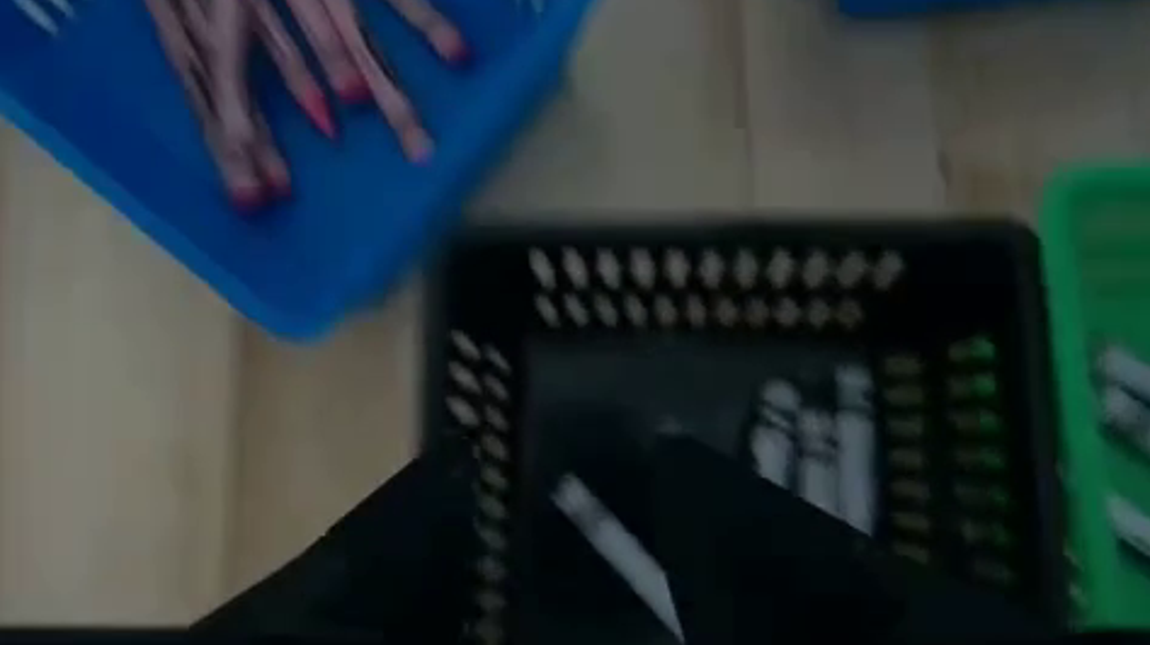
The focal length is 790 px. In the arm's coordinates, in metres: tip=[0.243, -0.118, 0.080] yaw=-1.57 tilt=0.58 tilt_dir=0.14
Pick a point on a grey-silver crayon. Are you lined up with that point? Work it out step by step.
Grey-silver crayon: at (622, 551)
Going straight down, the gripper lands at: (578, 493)
Offset right in the image: about 0.010 m
Offset up in the image: about -0.014 m
Image right, in the arm's axes = (cos(yaw), sin(yaw)) = (cos(-1.57), sin(-1.57)) = (0.001, -1.000)
Image up, in the arm's axes = (-sin(yaw), cos(yaw)) = (1.000, 0.001)
Move = offset right * image right + offset up * image up = 0.010 * (0.001, -1.000) + (-0.014) * (1.000, 0.001) = (-0.014, -0.010) m
New position = tip + move = (0.243, -0.118) + (-0.014, -0.010) = (0.229, -0.128) m
Distance to move = sqrt((-0.014)^2 + (-0.010)^2) = 0.017 m
Lined up (within 0.02 m)? 0.017 < 0.02, so yes
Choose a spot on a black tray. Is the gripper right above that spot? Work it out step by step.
Black tray: at (743, 282)
Going straight down, the gripper lands at: (578, 493)
Offset right in the image: about 0.035 m
Offset up in the image: about 0.041 m
Image right, in the arm's axes = (cos(yaw), sin(yaw)) = (cos(-1.57), sin(-1.57)) = (0.001, -1.000)
Image up, in the arm's axes = (-sin(yaw), cos(yaw)) = (1.000, 0.001)
Move = offset right * image right + offset up * image up = 0.035 * (0.001, -1.000) + 0.041 * (1.000, 0.001) = (0.041, -0.035) m
New position = tip + move = (0.243, -0.118) + (0.041, -0.035) = (0.284, -0.153) m
Distance to move = sqrt(0.041^2 + (-0.035)^2) = 0.054 m
Lined up (within 0.02 m)? 0.054 >= 0.02, so no
